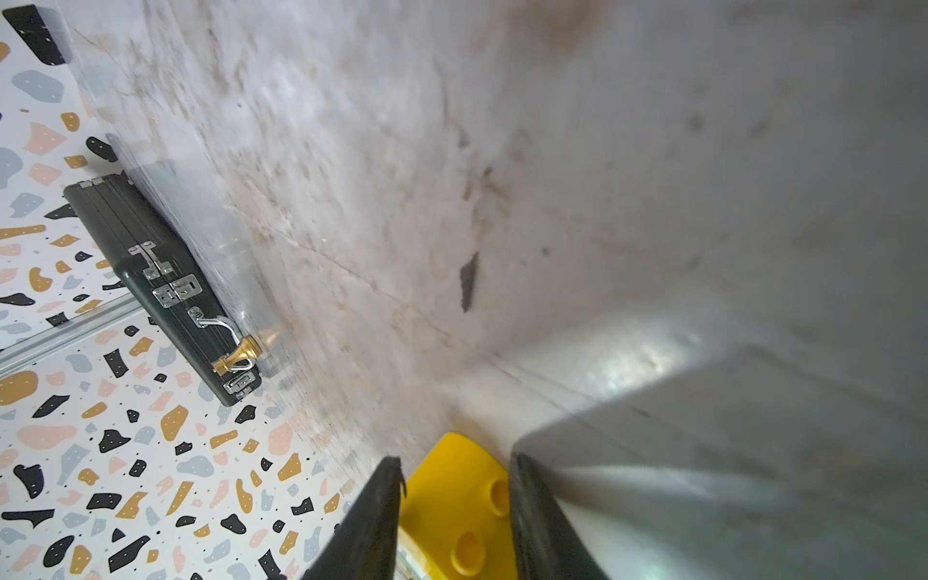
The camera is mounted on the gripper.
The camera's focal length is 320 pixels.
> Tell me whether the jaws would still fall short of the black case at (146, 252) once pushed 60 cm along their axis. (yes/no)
no
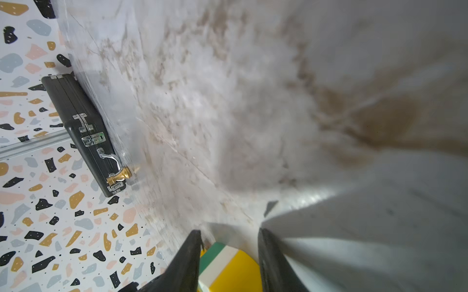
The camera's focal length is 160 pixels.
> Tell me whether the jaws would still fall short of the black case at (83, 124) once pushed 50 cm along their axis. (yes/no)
no
